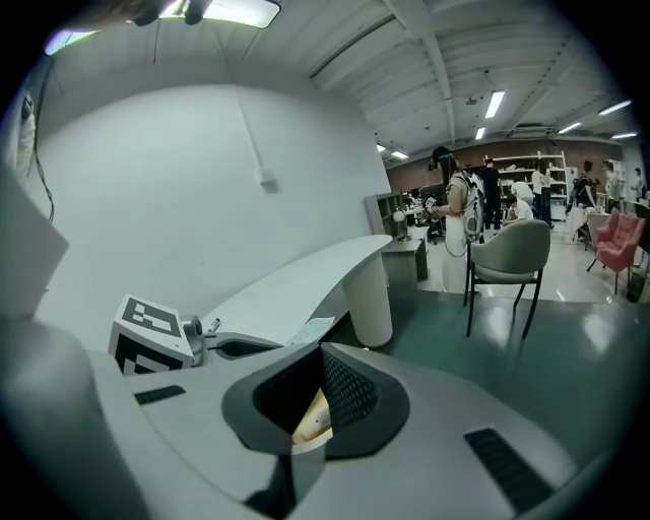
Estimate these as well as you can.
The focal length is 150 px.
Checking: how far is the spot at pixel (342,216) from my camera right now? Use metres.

Somewhere near 1.361 metres.

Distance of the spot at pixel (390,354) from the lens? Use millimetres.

I'd estimate 936 millimetres.

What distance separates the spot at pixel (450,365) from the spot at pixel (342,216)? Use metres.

They're about 1.396 metres apart.

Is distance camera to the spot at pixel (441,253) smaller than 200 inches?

yes

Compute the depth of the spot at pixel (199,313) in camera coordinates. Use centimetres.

Close to 65.1 centimetres.

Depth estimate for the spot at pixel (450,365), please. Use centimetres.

Somewhere near 67.9 centimetres.

